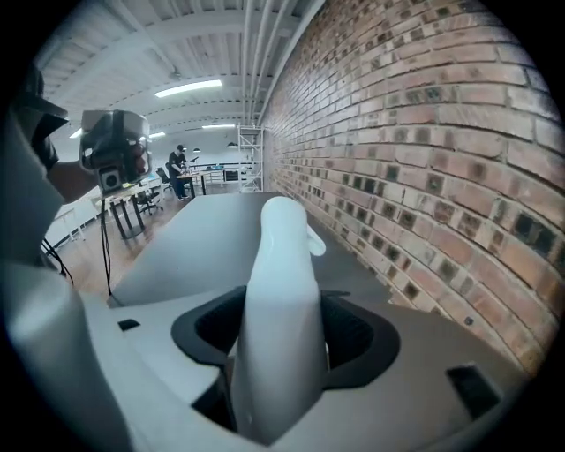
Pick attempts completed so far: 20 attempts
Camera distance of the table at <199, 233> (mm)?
534 millimetres

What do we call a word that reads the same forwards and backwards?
A word that reads the same in both directions is called a palindrome.

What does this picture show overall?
A fisheye view from a gripper shows a smooth white object between dark jaws over a grey surface, with a brick wall on the right and a workspace in the background.

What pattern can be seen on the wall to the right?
The wall has rows of reddish-brown bricks with scattered darker patches and pale mortar lines.

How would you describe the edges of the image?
Dark and rounded, with fisheye distortion

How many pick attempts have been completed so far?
So far, 20 pick attempts have been completed.

